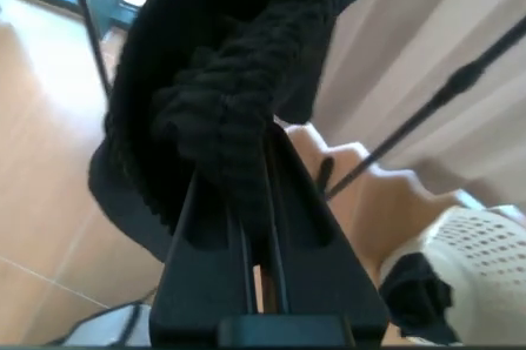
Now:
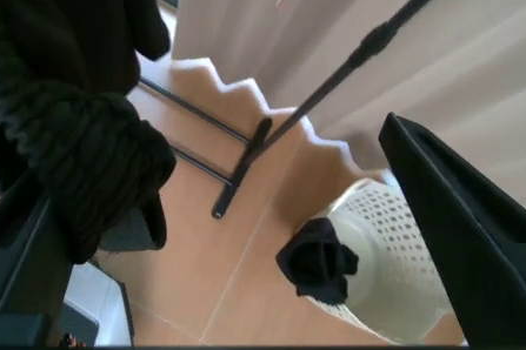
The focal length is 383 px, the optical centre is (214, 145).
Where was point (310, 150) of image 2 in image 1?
[376, 183]
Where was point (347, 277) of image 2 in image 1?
[446, 310]
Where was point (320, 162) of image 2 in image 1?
[388, 194]
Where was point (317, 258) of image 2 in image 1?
[417, 296]
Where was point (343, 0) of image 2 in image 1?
[400, 39]
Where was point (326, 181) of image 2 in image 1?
[400, 212]
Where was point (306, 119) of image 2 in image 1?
[366, 152]
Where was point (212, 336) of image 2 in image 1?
out of view
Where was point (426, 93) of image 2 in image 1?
[498, 112]
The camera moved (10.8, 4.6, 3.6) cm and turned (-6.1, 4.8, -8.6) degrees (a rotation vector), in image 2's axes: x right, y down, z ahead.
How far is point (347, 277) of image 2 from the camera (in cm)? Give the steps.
Same point in image 1: (446, 310)
Lens distortion: small
With the camera's turn undone = (446, 310) rotated by (6.1, -4.8, 8.6) degrees = (374, 285)
Shift in x = 374 - 347 = 27 px
Pixels from centre = 374 - 214 = 160 px
Depth = (focal length * move right - pixels from centre * move ahead) / shift = (383 * 10.8 - 160 * 3.6) / 27 = (4136.4 - 576) / 27 = 3560.4 / 27 = 131.9 cm
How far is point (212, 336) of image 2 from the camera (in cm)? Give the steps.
Same point in image 1: out of view, so can't triangulate
Depth ~ 119.3 cm
